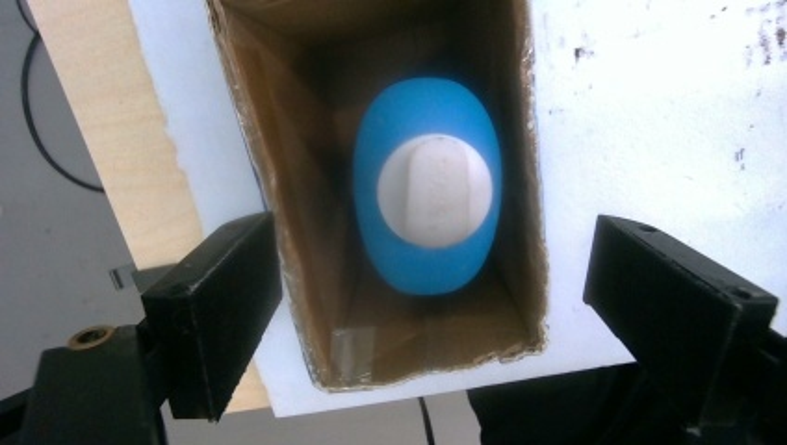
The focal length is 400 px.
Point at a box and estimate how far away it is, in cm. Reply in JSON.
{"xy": [310, 82], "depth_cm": 23.7}
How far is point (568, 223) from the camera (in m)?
0.310
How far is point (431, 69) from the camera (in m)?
0.279
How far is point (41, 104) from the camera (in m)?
0.962
